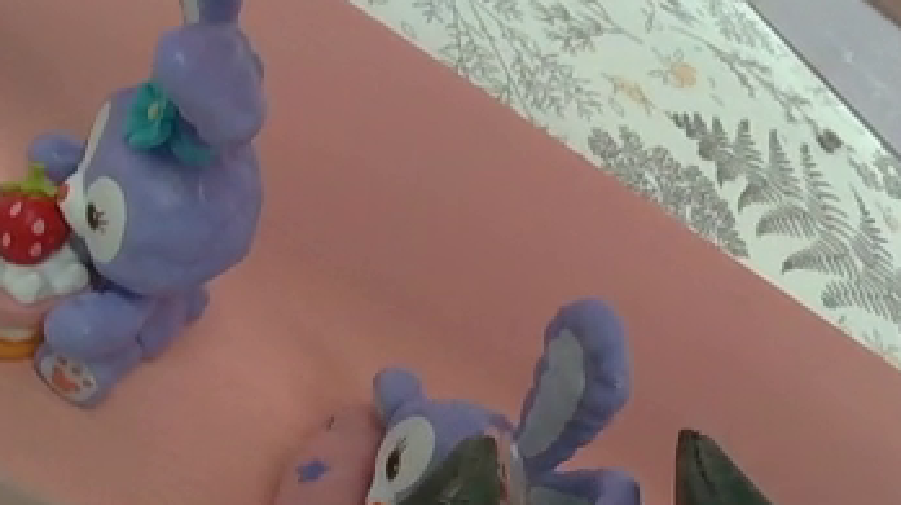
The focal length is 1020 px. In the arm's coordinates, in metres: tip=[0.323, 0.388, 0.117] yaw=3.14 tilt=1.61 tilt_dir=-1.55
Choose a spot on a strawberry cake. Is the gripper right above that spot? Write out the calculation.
Strawberry cake: pixel (9, 262)
Where the gripper would land: (584, 458)
Error right in the image ≈ -0.086 m
Error up in the image ≈ 0.035 m
Image right, in the arm's axes = (cos(yaw), sin(yaw)) = (cos(3.14), sin(3.14)) = (-1.000, 0.002)
Image up, in the arm's axes = (-sin(yaw), cos(yaw)) = (-0.002, -1.000)
Move = error right * image right + error up * image up = -0.086 * (-1.000, 0.002) + 0.035 * (-0.002, -1.000) = (0.086, -0.035) m
Target = tip + move = (0.323, 0.388) + (0.086, -0.035) = (0.409, 0.353) m
Length of the move = sqrt(0.086^2 + (-0.035)^2) = 0.093 m
Lined up (within 0.02 m)? 0.093 >= 0.02, so no
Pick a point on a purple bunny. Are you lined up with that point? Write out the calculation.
Purple bunny: pixel (159, 192)
Where the gripper would land: (584, 458)
Error right in the image ≈ -0.068 m
Error up in the image ≈ 0.036 m
Image right, in the arm's axes = (cos(yaw), sin(yaw)) = (cos(3.14), sin(3.14)) = (-1.000, 0.002)
Image up, in the arm's axes = (-sin(yaw), cos(yaw)) = (-0.002, -1.000)
Move = error right * image right + error up * image up = -0.068 * (-1.000, 0.002) + 0.036 * (-0.002, -1.000) = (0.068, -0.036) m
Target = tip + move = (0.323, 0.388) + (0.068, -0.036) = (0.391, 0.352) m
Length of the move = sqrt(0.068^2 + (-0.036)^2) = 0.077 m
Lined up (within 0.02 m)? 0.077 >= 0.02, so no
